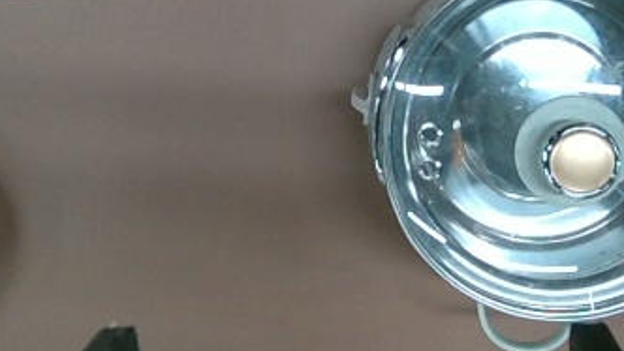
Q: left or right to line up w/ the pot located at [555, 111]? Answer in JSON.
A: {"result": "right"}
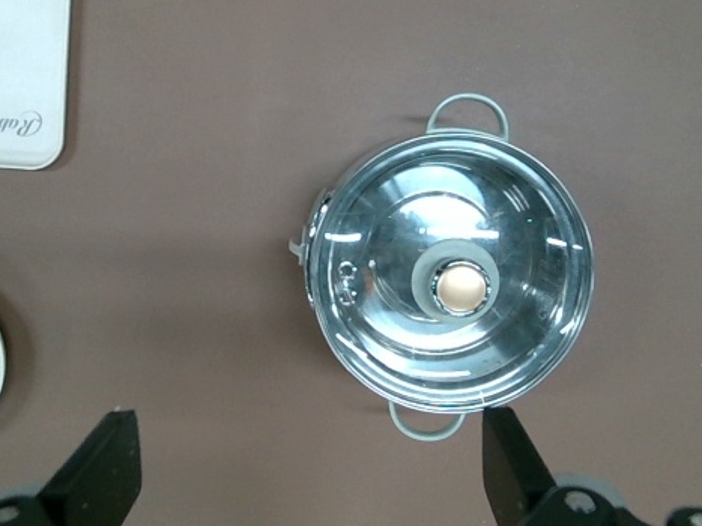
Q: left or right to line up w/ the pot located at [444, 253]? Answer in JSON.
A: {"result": "right"}
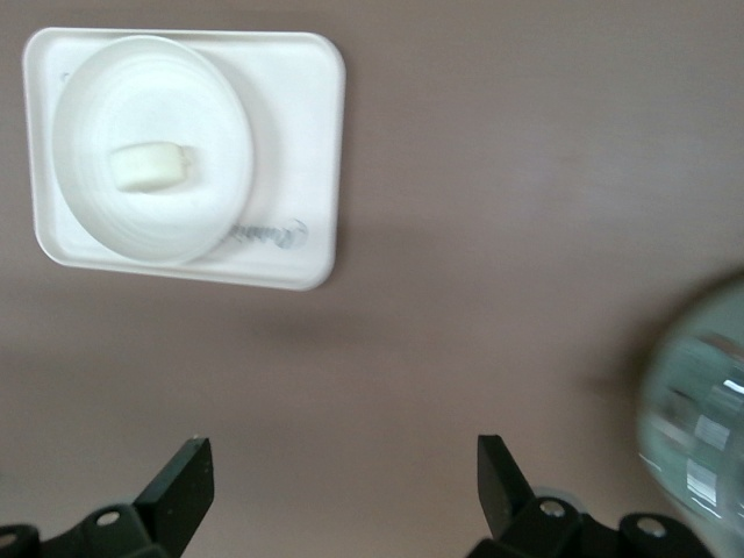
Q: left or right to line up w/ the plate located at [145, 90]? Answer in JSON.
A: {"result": "left"}
